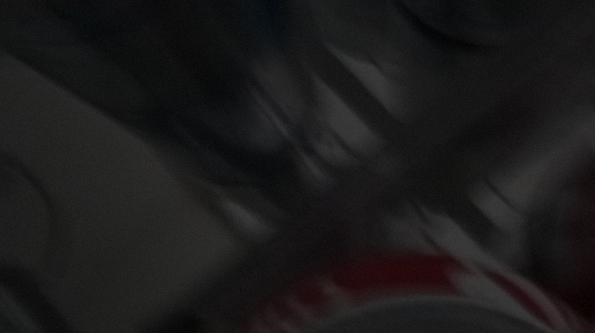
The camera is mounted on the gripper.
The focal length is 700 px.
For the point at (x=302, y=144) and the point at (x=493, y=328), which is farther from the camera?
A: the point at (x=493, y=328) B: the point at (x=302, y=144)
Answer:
B
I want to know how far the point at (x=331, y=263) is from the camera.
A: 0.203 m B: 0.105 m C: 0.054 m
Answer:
A
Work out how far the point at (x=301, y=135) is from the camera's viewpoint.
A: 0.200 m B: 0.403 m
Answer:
A
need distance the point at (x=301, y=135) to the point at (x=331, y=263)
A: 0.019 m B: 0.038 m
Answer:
B
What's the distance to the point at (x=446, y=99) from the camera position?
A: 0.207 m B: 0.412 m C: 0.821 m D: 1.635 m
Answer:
A
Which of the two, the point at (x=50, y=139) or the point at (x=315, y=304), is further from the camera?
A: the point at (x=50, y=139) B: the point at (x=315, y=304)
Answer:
A
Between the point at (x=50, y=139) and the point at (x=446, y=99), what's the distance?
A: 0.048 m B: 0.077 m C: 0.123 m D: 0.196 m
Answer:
C
